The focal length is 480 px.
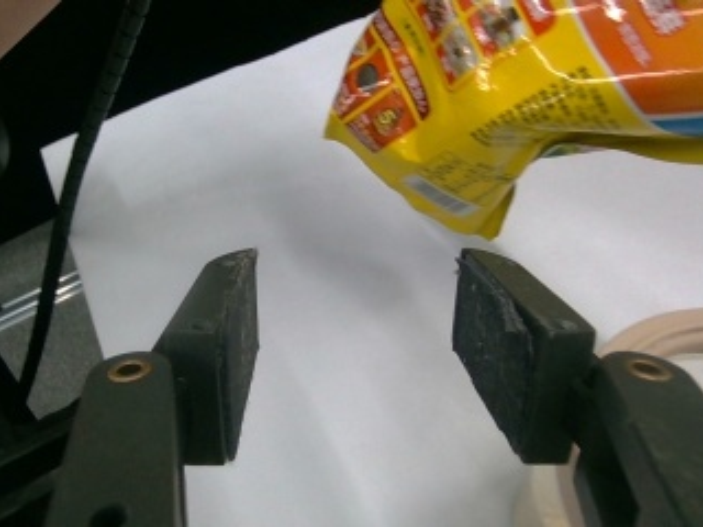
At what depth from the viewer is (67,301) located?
1109mm

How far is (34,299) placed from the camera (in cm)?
109.8

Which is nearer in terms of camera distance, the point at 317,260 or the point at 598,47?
the point at 598,47

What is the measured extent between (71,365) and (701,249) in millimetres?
1114

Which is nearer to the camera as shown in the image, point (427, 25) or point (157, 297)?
point (427, 25)

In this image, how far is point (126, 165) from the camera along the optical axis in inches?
13.64

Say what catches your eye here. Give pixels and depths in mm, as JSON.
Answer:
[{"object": "pouch", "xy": [559, 88], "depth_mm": 151}]

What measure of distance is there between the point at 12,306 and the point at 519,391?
1.322m

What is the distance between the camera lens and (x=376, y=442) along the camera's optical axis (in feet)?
0.658

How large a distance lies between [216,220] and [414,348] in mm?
153

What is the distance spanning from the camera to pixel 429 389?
0.213 meters

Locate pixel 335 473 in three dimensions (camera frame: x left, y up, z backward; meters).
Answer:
(0.007, -0.085, -0.194)

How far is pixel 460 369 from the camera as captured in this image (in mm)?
218

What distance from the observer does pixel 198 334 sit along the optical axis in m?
0.071

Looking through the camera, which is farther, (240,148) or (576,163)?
(240,148)

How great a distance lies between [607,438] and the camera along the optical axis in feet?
0.211

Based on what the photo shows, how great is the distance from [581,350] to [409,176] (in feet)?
0.454

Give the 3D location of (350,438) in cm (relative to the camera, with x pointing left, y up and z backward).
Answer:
(0.1, -7.4, -20.3)
